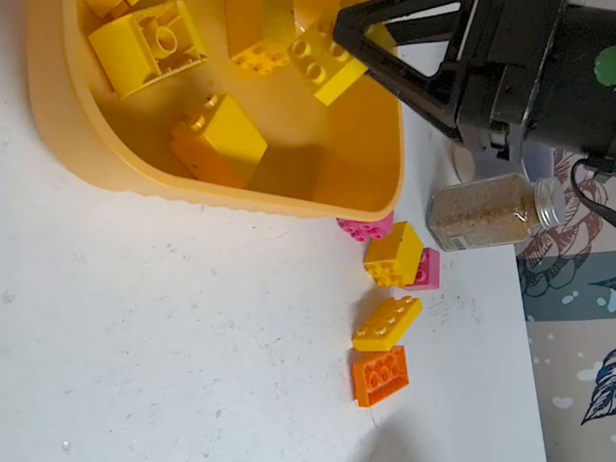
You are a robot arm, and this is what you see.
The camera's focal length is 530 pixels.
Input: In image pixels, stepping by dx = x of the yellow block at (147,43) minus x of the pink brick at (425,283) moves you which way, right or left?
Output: left
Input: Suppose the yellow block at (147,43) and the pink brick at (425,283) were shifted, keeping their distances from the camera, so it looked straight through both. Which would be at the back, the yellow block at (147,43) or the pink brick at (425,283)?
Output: the pink brick
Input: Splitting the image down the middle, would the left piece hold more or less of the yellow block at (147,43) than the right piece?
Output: more
